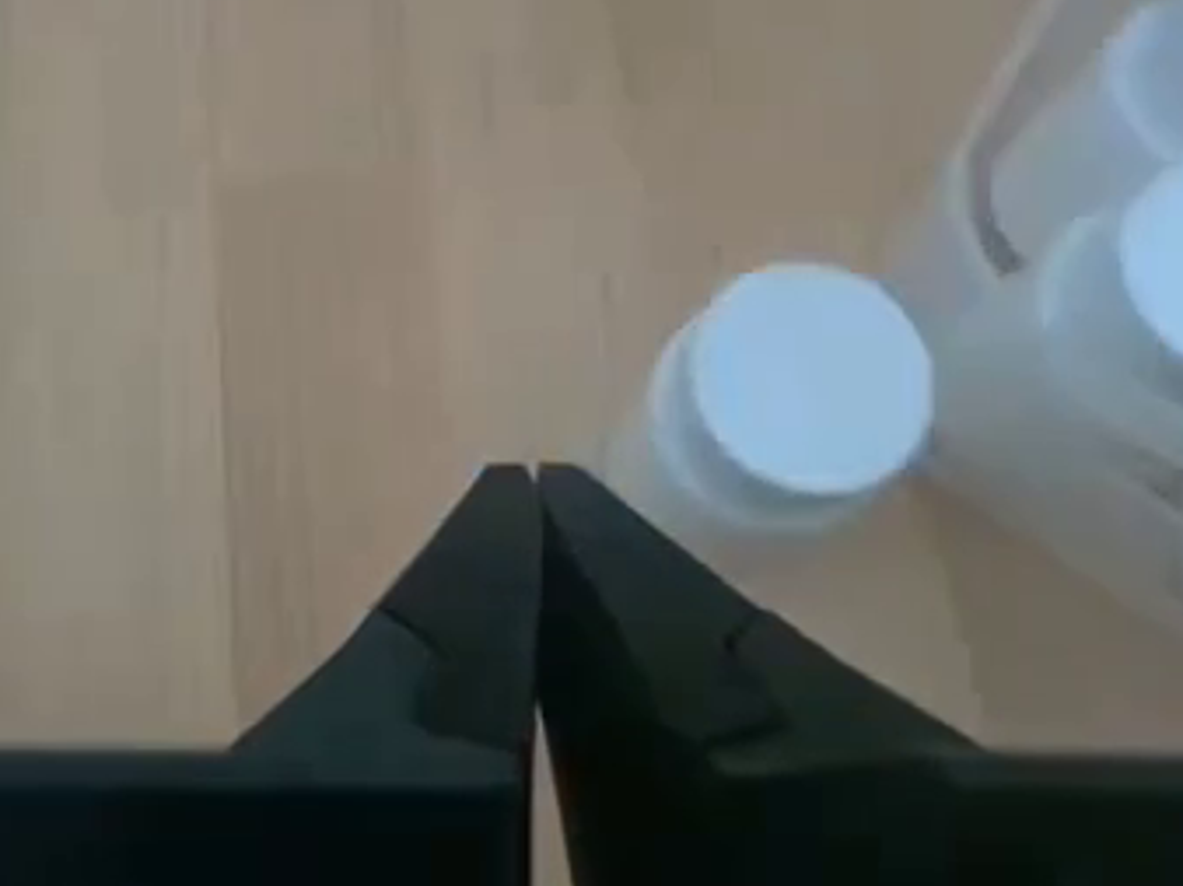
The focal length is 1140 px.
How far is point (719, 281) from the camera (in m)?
0.244
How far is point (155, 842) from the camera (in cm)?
3.4
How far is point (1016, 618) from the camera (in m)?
0.220
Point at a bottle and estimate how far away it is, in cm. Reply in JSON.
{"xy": [775, 428], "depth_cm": 16.4}
